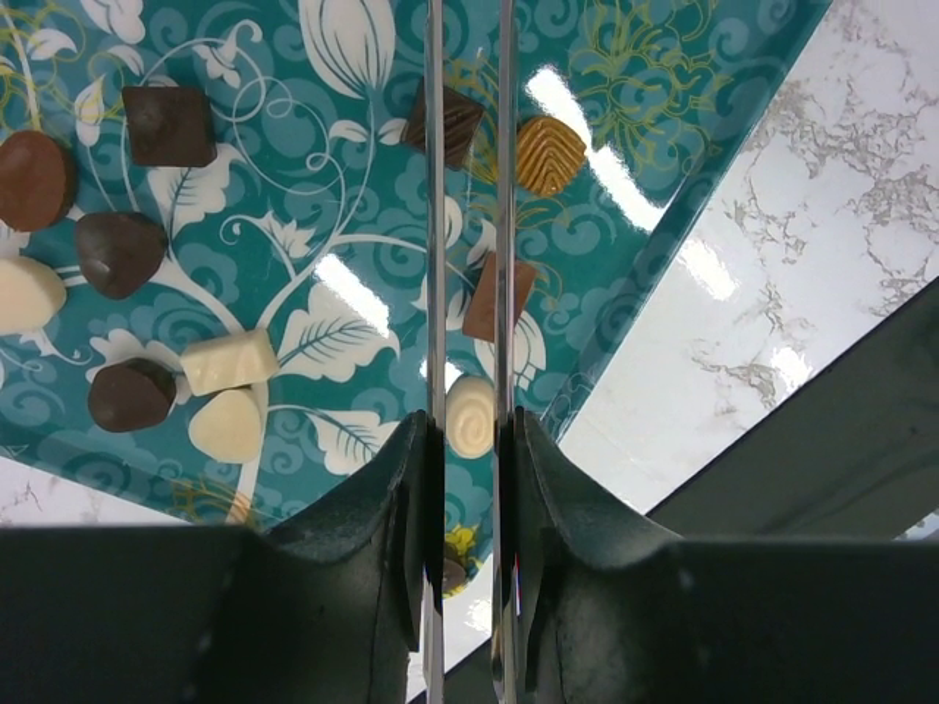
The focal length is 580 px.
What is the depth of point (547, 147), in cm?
21.2
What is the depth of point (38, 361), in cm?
24.9
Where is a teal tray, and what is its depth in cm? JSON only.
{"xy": [298, 233], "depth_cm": 23.5}
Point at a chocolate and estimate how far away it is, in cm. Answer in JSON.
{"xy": [122, 245], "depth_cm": 21.4}
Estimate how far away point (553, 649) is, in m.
0.070
